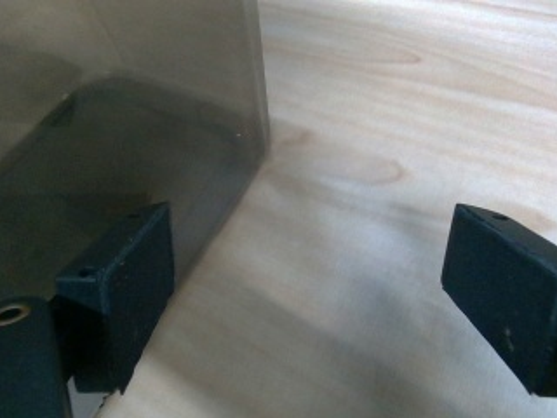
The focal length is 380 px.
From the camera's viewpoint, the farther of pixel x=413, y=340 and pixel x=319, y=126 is pixel x=319, y=126.
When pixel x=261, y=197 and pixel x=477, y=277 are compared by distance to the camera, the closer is pixel x=477, y=277.
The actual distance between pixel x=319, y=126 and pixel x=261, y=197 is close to 4.2 cm.
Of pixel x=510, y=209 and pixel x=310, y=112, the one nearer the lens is pixel x=510, y=209.
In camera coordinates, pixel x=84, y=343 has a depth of 6.5 cm.
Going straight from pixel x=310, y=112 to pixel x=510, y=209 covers 8.7 cm.
